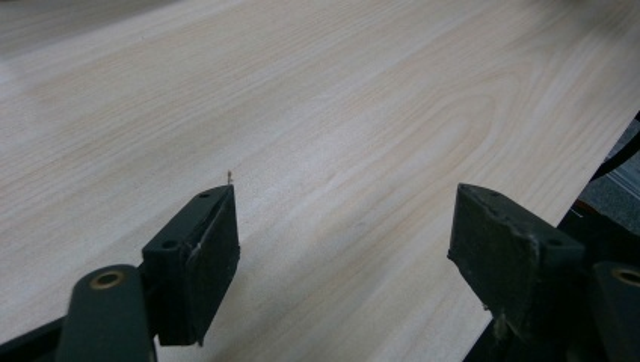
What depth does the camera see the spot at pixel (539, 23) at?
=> 8.8 in
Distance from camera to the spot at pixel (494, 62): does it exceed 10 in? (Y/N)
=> N
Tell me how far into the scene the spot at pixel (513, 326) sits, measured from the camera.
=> 2.5 in
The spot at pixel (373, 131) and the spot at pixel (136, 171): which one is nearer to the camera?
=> the spot at pixel (136, 171)
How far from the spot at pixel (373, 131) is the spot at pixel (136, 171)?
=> 4.0 in
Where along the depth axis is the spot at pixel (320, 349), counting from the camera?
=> 4.2 in
